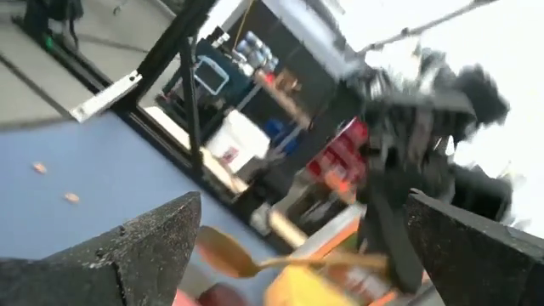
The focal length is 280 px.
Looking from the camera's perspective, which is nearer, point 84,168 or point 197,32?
point 84,168

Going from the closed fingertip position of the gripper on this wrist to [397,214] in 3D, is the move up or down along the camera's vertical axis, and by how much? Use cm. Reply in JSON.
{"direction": "down", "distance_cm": 2.5}

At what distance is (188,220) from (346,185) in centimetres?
319.8

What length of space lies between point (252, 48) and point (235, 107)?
1.877 ft

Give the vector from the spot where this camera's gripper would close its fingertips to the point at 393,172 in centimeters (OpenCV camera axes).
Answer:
(8.2, -0.5, 10.2)

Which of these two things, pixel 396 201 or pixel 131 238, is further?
pixel 396 201

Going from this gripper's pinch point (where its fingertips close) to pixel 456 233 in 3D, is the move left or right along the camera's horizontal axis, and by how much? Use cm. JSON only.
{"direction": "right", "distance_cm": 4.2}

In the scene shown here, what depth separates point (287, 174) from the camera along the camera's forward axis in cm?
62.6

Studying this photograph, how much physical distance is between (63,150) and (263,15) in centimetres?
427.2

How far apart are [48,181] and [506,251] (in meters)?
0.46

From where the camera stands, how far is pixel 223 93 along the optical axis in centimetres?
262.4

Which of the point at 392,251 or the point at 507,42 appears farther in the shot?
the point at 507,42

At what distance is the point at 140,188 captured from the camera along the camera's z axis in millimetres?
477

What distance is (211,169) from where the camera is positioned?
2.281 ft

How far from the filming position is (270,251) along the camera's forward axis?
64.2 cm

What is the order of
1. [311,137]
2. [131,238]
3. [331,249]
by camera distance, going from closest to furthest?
[131,238] → [331,249] → [311,137]

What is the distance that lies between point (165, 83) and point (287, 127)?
1.37 metres

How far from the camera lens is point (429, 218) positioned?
0.09 meters

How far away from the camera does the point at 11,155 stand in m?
0.35

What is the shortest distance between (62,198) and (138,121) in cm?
28.5

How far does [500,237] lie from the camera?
6.7cm

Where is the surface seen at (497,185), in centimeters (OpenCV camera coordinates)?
(18.9, 2.6, 22.9)

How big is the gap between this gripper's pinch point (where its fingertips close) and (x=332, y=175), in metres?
3.06

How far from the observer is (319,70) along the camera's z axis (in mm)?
4165

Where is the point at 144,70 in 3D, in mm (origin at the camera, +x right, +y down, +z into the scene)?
(-263, -172, 561)

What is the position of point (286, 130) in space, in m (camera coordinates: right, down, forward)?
(0.157, -0.275, 3.154)

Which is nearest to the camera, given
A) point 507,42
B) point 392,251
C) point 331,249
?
point 392,251
